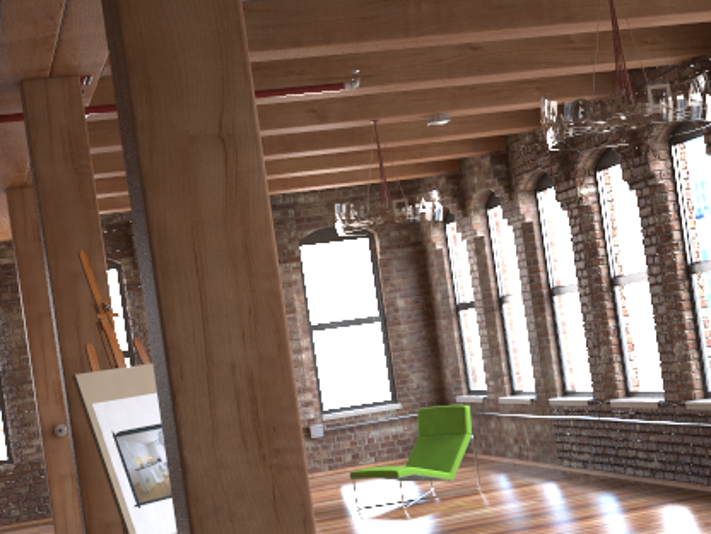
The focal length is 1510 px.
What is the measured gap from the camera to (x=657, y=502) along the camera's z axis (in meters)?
11.2

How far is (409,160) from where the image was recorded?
1442cm

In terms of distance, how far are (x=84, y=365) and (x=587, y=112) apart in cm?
287

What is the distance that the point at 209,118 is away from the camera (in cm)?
355

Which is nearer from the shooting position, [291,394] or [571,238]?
[291,394]

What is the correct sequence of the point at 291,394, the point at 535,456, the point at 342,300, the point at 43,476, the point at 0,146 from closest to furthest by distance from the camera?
the point at 291,394 < the point at 0,146 < the point at 535,456 < the point at 43,476 < the point at 342,300

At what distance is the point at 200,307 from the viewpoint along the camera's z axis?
351cm

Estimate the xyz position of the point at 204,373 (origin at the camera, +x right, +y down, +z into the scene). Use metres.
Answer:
(-0.35, 0.25, 3.50)

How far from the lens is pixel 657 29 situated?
33.8 ft

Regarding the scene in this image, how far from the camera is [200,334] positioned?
3505mm

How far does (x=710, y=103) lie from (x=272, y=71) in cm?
347

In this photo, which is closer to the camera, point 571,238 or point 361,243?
point 571,238

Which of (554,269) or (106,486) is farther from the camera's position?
(554,269)

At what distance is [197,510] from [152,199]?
722 millimetres

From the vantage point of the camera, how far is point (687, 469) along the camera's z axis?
38.5 feet

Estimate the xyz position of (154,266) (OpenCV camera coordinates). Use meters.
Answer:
(-0.46, 0.00, 3.49)

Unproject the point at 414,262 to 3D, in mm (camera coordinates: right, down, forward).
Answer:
(700, -47, 17877)

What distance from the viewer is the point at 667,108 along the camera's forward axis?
6770 mm

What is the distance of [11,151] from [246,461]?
7055mm

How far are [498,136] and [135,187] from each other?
36.9ft

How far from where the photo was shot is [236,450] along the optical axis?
138 inches

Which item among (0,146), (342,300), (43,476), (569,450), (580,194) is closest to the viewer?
(0,146)

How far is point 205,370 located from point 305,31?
4.92 meters
